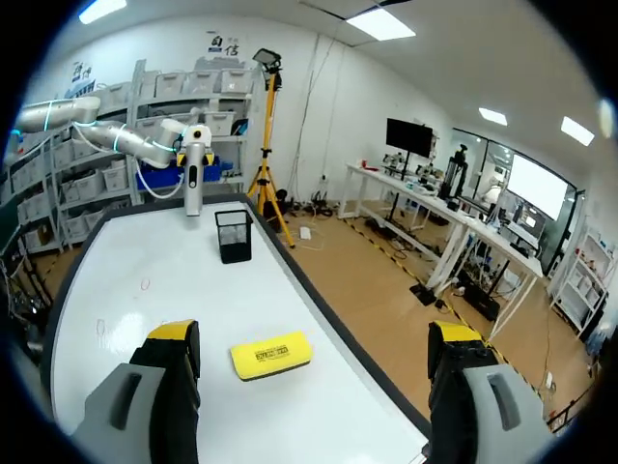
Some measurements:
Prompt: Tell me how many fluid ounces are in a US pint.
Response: There are 16 US fluid ounces in a US pint.

Prompt: What depth would a depth sensor at the camera report for the eraser located at (271, 357) in m?
Response: ~0.23 m

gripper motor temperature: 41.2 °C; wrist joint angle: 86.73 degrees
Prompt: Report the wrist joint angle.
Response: 86.73 degrees

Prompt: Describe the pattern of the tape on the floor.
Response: Yellow and black stripes

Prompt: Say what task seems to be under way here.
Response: The gripper seems to be getting ready to pick up the yellow eraser from the white table.

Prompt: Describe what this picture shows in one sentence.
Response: A wide-angle view from a gripper shows a white table with a yellow eraser, a black mesh holder and some paper clips, with a robot arm, shelves of bins and cluttered workbenches in the room around it.

